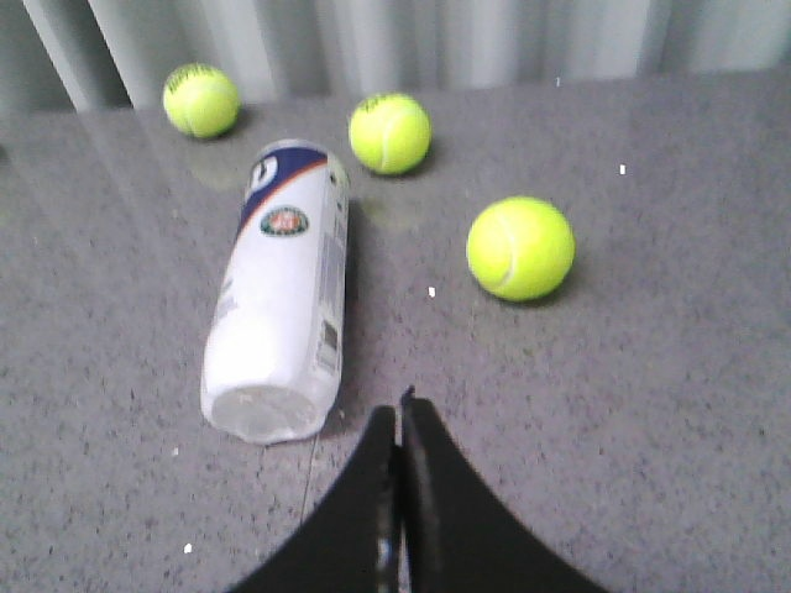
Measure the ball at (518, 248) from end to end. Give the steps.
Physical span ≈ 6.6 cm
Edges: (466, 248), (574, 248)
Span in the image = 574 − 466 = 108 px
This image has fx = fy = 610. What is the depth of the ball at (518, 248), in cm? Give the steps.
Distance from the camera = focal length × physical span / span in the image = 610 × 6.6 / 108 = 37.3 cm
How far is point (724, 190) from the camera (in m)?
0.462
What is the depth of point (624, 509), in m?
0.299
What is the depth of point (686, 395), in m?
0.340
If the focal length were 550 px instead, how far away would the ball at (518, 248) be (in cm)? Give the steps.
Distance from the camera = focal length × physical span / span in the image = 550 × 6.6 / 108 = 33.6 cm
